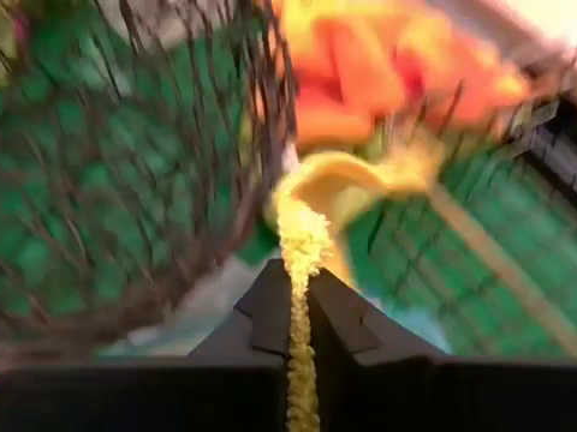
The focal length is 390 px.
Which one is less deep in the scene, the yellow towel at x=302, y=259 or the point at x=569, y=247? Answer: The yellow towel at x=302, y=259
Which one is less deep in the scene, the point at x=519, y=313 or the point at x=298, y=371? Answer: The point at x=298, y=371
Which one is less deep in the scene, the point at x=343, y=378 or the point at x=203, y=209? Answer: The point at x=343, y=378
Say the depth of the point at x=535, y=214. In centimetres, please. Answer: 33.4 centimetres
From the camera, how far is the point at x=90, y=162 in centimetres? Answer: 29.6 centimetres
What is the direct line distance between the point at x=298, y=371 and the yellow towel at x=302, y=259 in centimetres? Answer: 2.5 centimetres
